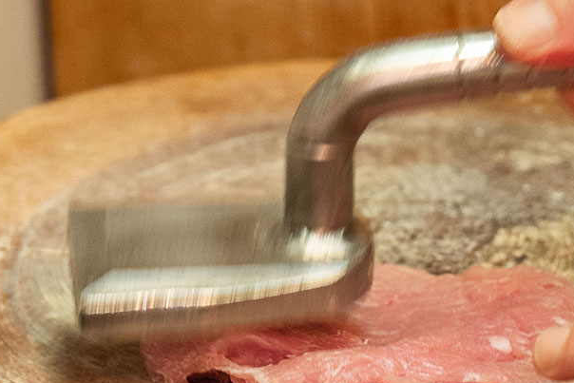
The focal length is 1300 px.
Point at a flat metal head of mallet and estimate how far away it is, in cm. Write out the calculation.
Position in the image: (208, 270)
Endpoints: (71, 270), (371, 267)
Span in pixels = √((371 − 71)² + (270 − 267)²) = 300 px
Real span ≈ 8.9 cm
Distance from the camera = focal length × real span ÷ span in pixels = 1300 × 8.9 ÷ 300 = 38.6 cm
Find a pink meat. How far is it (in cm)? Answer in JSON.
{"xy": [396, 356], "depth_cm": 38.7}
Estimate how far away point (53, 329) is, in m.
0.41
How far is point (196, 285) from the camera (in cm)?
37.4
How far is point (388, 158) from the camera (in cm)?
53.3
